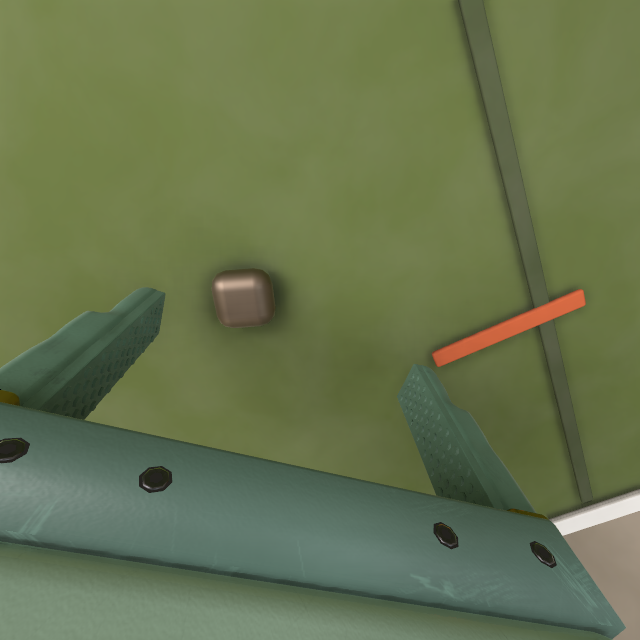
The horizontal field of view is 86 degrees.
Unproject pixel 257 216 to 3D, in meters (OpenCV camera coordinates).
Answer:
(-0.028, -0.046, 0.153)

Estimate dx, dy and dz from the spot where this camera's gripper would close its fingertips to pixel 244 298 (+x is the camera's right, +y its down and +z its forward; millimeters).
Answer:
(-21, -22, 0)

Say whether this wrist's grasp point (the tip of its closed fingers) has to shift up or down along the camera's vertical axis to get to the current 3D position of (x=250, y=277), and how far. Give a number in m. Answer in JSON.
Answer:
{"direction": "up", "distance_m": 0.031}

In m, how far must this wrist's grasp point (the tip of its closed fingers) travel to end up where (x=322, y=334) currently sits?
0.031

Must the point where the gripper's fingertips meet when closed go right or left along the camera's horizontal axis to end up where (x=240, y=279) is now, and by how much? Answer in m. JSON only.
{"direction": "left", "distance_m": 0.022}

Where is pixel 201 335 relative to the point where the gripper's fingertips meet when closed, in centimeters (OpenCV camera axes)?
(-4.8, -0.5, 2.4)

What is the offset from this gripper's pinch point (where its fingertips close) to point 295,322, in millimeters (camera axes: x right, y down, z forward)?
(0, -11, 23)

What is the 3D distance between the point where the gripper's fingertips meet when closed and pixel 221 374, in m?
0.056

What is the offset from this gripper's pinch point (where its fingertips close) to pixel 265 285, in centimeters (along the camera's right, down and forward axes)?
(-1.2, -2.8, 0.1)

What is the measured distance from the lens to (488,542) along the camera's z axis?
63 millimetres

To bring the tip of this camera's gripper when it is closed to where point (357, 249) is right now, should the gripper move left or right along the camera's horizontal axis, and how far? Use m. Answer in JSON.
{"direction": "right", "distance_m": 0.030}

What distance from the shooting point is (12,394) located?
6.9 cm

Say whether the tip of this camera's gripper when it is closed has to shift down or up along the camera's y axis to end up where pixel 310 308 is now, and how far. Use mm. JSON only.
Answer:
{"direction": "up", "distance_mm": 19}

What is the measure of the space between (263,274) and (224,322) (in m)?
0.029

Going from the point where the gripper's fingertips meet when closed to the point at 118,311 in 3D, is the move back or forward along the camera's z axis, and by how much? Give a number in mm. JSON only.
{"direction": "back", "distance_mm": 38}

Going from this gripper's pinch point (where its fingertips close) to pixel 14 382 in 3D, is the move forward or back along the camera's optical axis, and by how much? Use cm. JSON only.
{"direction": "back", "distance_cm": 7.7}

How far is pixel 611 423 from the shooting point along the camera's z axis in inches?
8.36

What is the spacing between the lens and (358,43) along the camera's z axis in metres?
0.129

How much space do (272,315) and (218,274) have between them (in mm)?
30

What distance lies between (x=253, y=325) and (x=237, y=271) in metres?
0.026
